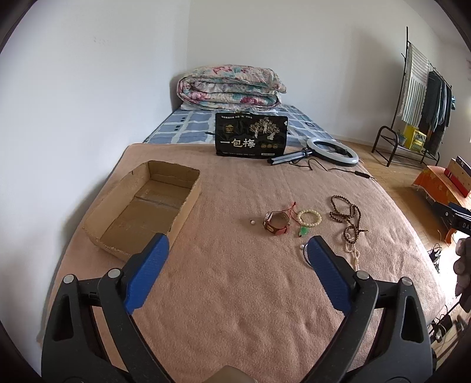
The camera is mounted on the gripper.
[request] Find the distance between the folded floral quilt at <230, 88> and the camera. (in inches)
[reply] 43.5 inches.
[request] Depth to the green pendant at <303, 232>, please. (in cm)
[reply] 36.9 centimetres.
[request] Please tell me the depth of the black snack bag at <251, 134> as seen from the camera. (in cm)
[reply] 57.7 centimetres.
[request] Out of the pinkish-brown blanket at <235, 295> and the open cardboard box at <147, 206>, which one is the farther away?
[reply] The open cardboard box.
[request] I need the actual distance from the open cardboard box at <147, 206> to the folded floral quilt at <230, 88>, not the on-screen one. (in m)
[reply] 1.015 metres.
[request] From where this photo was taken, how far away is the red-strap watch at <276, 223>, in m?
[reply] 0.388 metres.
